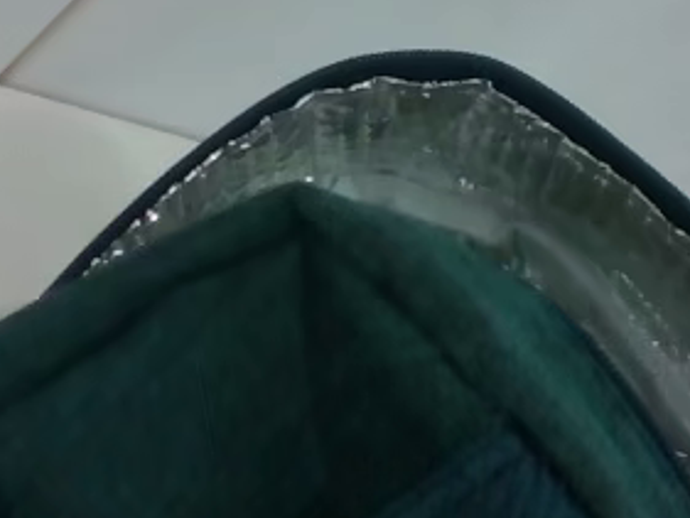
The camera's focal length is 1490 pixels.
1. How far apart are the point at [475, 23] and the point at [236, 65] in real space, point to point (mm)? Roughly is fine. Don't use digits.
Ninety-one millimetres
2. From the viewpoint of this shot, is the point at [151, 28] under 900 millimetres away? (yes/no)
Yes
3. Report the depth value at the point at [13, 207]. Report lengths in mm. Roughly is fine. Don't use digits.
Four hundred thirty-five millimetres
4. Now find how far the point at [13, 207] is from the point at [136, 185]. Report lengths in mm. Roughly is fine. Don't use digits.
Sixty-one millimetres
